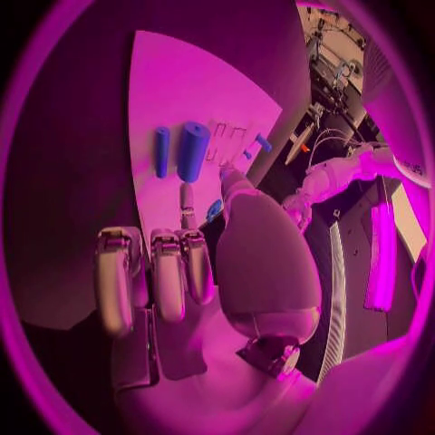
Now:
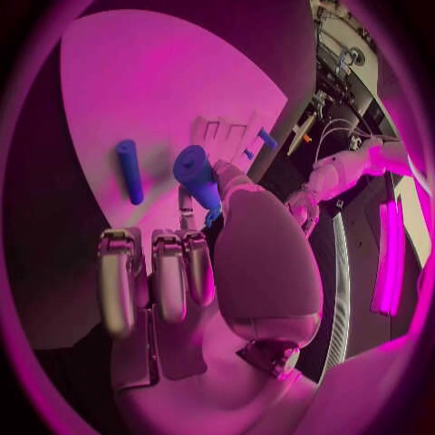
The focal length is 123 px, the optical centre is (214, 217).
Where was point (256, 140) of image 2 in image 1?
[254, 143]
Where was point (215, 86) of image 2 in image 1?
[224, 98]
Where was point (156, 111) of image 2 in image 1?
[183, 111]
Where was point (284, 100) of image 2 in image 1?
[278, 110]
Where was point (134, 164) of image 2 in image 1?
[167, 144]
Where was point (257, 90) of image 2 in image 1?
[255, 101]
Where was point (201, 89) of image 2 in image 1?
[214, 99]
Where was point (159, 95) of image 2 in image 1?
[187, 100]
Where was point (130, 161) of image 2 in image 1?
[165, 141]
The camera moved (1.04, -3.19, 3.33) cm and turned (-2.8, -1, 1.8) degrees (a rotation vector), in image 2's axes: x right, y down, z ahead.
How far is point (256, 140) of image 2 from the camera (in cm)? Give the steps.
Match in image 1: (254, 143)
Lens distortion: too large to triangulate
Depth ≈ 25.4 cm
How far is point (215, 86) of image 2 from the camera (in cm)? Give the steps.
Match in image 1: (224, 98)
Lens distortion: small
Corrected for the turn = (224, 98) rotated by (2.8, 1, -1.8) degrees = (223, 85)
Shift in x = 223 − 215 = 8 px, too small to triangulate
Depth ≈ 9.2 cm
